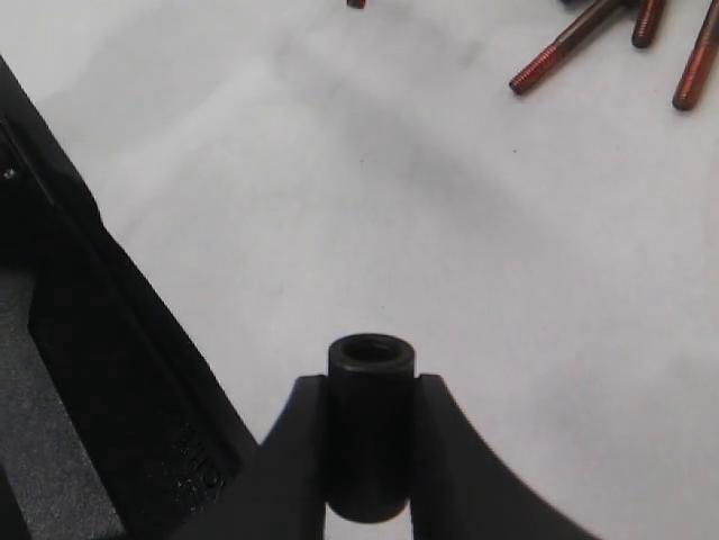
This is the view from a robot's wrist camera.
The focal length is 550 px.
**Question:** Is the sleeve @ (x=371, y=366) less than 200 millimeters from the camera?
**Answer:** yes

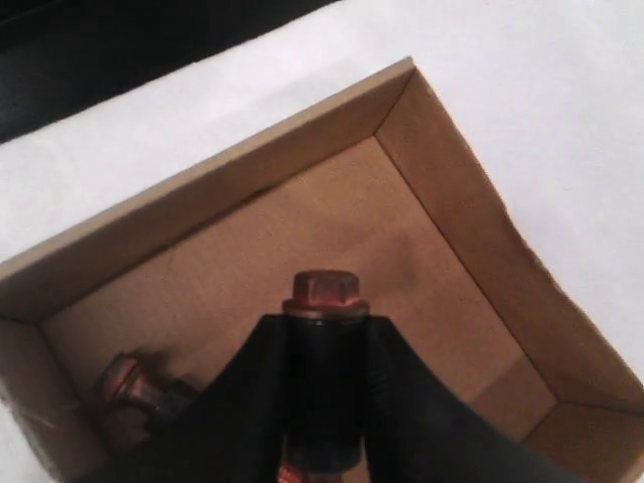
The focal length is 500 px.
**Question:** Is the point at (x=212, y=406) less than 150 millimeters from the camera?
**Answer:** yes

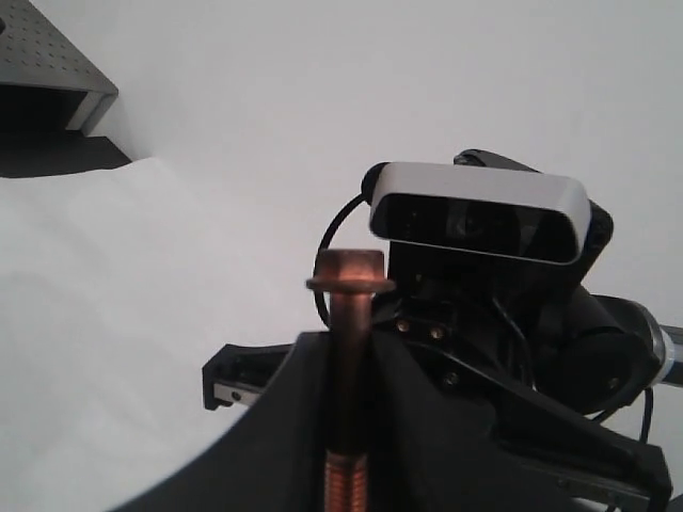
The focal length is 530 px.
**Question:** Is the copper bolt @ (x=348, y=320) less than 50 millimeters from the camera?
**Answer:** no

